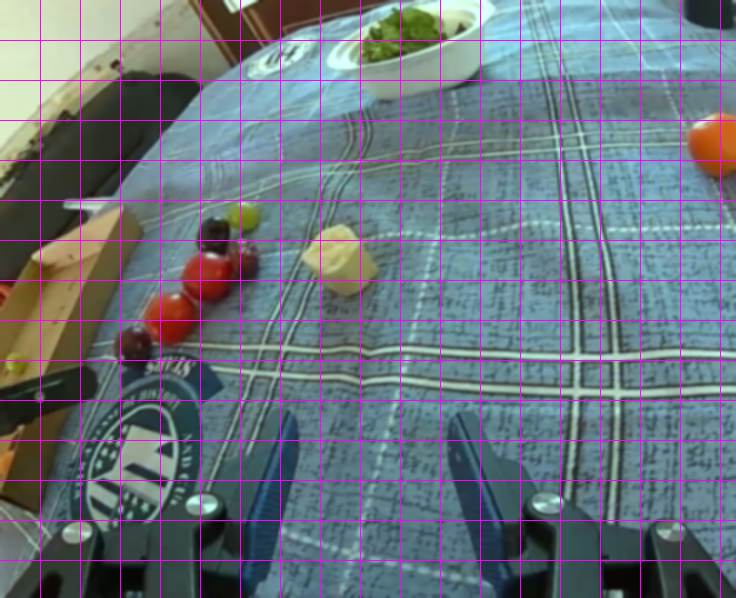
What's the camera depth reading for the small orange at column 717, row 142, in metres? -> 0.155
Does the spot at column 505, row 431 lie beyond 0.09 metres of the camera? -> Yes.
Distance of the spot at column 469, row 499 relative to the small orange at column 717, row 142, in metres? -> 0.208
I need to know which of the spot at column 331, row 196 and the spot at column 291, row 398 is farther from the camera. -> spot at column 331, row 196
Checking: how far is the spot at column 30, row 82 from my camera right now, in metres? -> 1.026
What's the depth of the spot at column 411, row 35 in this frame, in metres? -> 0.297
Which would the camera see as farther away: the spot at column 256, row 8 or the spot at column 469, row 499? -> spot at column 256, row 8
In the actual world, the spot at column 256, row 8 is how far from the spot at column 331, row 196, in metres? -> 1.150
